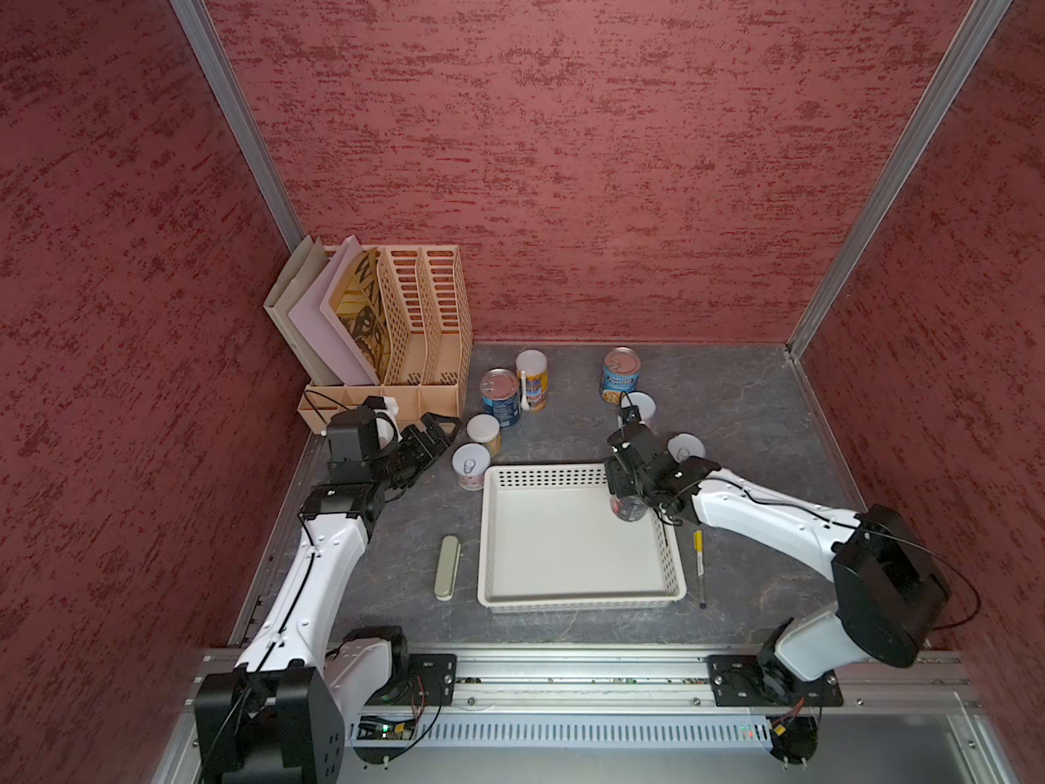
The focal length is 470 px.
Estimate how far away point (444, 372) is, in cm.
117.2
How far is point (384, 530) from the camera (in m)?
0.912
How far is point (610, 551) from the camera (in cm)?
89.4
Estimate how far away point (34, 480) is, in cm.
51.6
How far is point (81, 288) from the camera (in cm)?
56.7
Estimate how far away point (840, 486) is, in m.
1.000
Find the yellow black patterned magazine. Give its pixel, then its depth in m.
(360, 302), 1.004 m
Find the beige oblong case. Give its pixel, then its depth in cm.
(450, 547), 85.7 cm
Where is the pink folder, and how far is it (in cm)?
(317, 315), 88.1 cm
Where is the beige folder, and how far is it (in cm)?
(309, 260), 95.7 cm
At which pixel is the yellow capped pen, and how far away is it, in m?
(699, 535), 0.899 m
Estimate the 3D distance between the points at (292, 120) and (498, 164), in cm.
37.0
